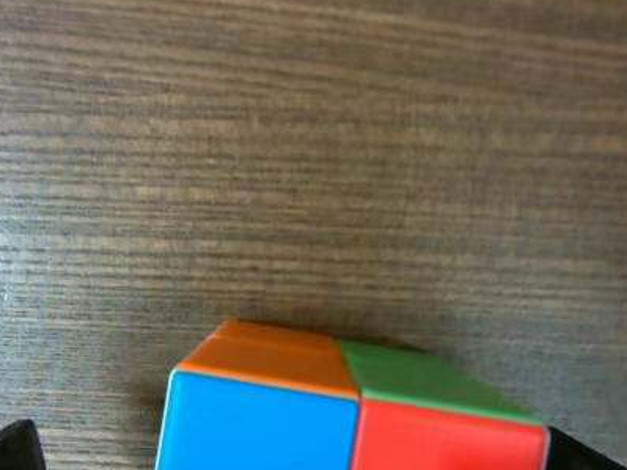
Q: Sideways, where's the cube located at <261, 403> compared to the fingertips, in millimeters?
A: Left 3 millimetres.
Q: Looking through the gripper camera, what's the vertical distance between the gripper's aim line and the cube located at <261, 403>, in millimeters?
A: Up 26 millimetres.
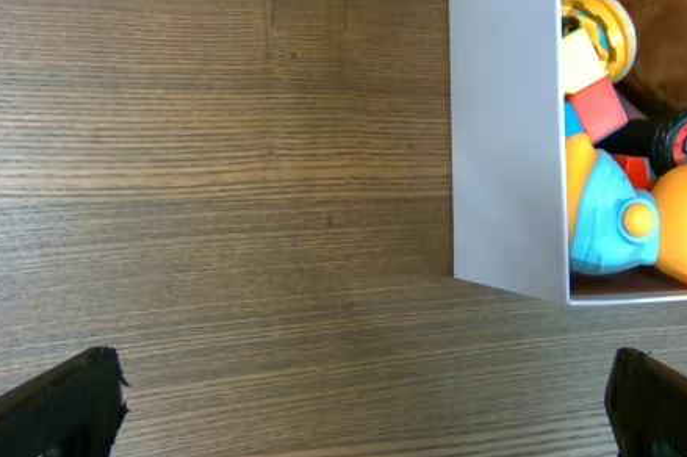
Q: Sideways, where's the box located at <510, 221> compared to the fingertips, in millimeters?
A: Right 58 millimetres.
